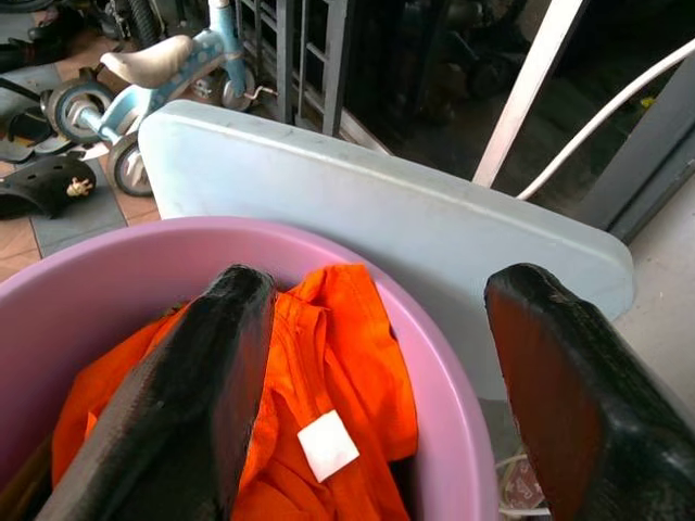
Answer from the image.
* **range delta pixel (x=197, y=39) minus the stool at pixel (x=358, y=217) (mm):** 821
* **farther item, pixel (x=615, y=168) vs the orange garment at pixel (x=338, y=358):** pixel (x=615, y=168)
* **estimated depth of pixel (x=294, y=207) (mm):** 335
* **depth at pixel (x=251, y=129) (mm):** 319
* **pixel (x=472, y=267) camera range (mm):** 313
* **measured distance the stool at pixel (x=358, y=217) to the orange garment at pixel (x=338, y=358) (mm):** 103
